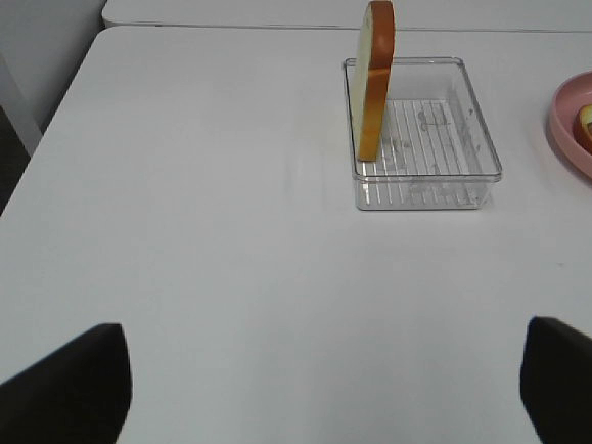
The approach-axis offset between the TCP and the bread at (369, 87) is 37.1 centimeters.
The lateral shift required before the jaws line up with the bread at (369, 87) is 4.6 centimeters right.
In the wrist view, the vertical jog that puts the tool tip in line with the bread at (369, 87) is 2.5 centimeters up.
